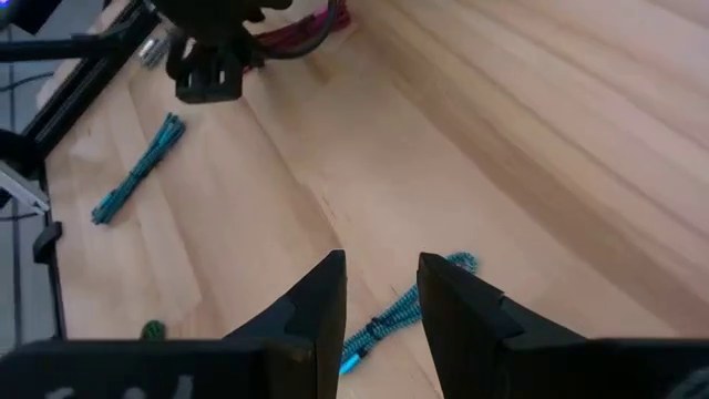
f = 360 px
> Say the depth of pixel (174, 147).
Approximately 41.2 centimetres.
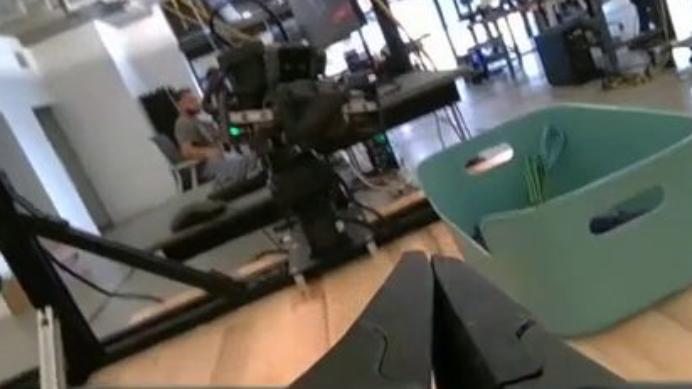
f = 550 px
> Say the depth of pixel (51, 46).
Approximately 492.6 centimetres.
